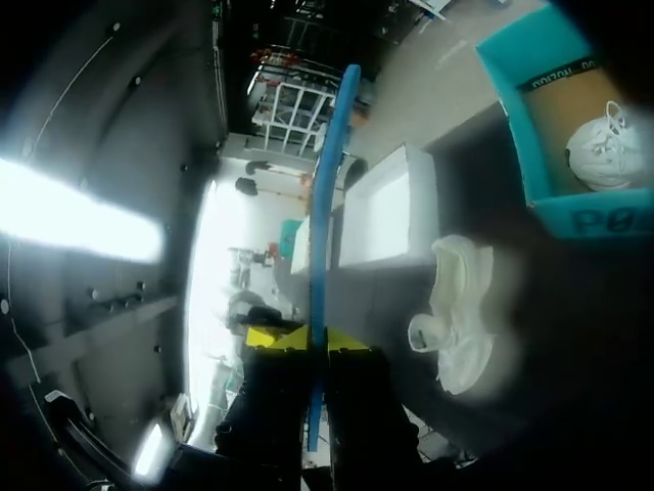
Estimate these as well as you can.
Query: Find out if the spot at pixel (386, 345) is farther than 0.9 metres from the camera
(A) Yes (B) No
Result: (B) No
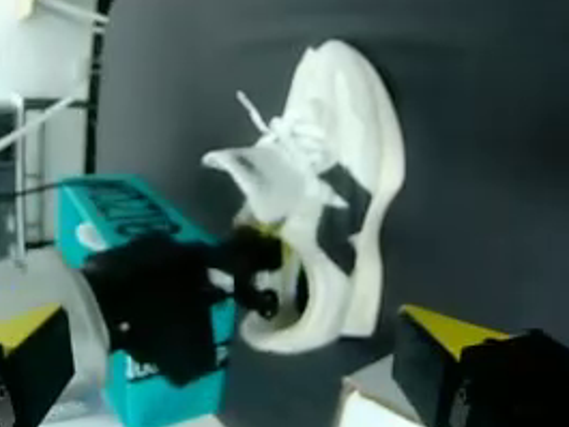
Query: Find out if the spot at pixel (241, 11) is farther than 0.9 metres from the camera
(A) Yes (B) No
Result: (B) No
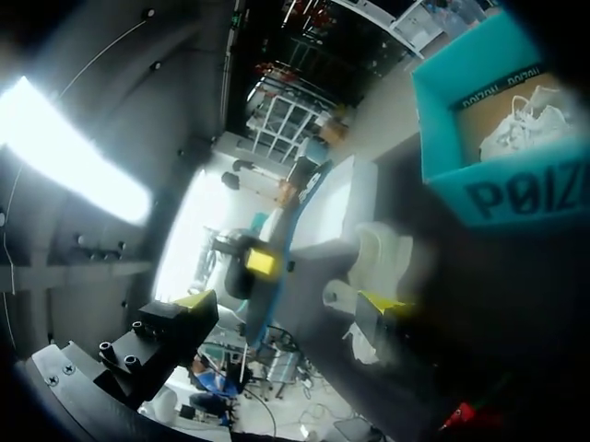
Query: Find out if the spot at pixel (253, 121) is farther than 9.4 metres from the camera
(A) No (B) Yes
Result: (A) No
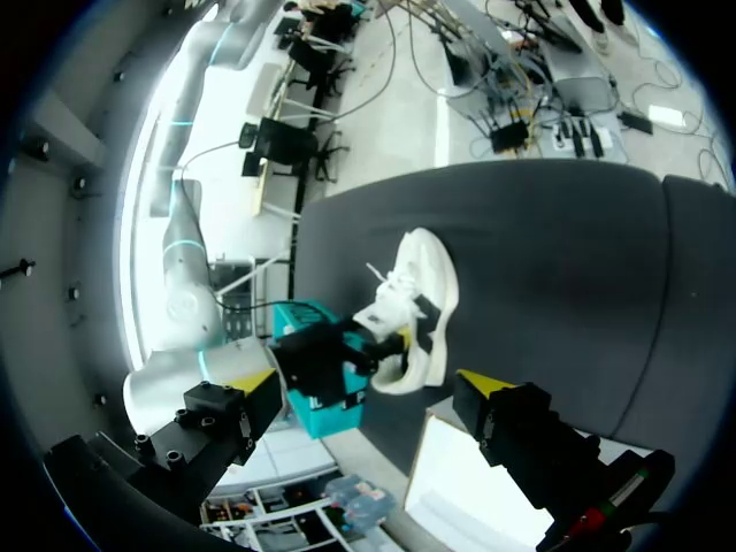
Query: Find out if the spot at pixel (375, 84) is farther than 1.2 metres from the camera
(A) Yes (B) No
Result: (A) Yes
